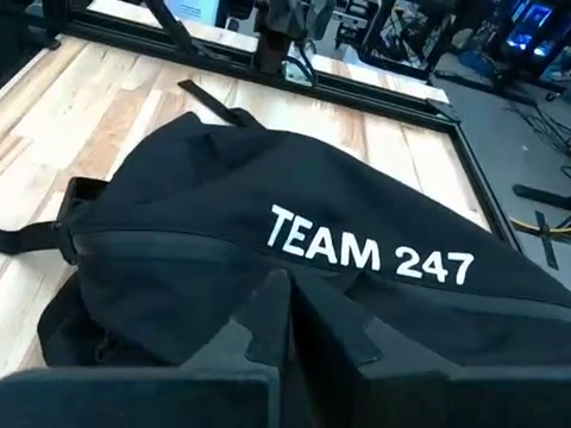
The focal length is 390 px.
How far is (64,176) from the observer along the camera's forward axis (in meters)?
0.425

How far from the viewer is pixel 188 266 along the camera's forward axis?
238mm

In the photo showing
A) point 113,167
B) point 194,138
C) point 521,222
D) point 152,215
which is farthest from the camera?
point 521,222

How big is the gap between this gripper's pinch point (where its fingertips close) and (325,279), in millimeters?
213

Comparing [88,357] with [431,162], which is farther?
[431,162]

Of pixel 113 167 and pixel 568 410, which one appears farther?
pixel 113 167

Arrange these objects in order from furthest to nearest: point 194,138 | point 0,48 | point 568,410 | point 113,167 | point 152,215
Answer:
1. point 0,48
2. point 113,167
3. point 194,138
4. point 152,215
5. point 568,410

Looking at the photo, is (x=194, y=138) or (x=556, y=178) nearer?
(x=194, y=138)

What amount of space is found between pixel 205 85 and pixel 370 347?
2.082 feet

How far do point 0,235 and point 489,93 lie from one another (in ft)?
12.647

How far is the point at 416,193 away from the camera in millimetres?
394

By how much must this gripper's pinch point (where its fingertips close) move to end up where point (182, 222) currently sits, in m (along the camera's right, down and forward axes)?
(-0.067, -0.014, 0.135)

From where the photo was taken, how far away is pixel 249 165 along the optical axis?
311 millimetres

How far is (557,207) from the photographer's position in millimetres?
2474

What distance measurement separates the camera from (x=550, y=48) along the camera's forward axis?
3457 millimetres

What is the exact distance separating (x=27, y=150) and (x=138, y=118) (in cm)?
15.2

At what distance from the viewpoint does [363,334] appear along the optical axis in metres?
0.068

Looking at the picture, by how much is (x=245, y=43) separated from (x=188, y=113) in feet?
1.610

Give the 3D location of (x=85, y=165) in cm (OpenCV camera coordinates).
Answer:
(-24.3, -5.9, 44.5)

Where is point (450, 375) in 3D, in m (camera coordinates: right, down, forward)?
(0.016, 0.015, 0.038)

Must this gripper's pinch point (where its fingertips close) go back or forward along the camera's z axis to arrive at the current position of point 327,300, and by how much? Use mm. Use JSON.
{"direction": "back", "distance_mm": 25}

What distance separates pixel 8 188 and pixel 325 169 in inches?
13.41

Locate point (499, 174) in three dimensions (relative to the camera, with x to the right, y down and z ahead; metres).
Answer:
(1.347, -0.253, 2.568)

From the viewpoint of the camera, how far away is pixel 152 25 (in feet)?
2.262

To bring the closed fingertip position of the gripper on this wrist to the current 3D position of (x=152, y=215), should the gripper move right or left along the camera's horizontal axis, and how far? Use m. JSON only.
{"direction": "left", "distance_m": 0.085}

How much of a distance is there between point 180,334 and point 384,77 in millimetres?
754

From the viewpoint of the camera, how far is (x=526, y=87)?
3.750 metres
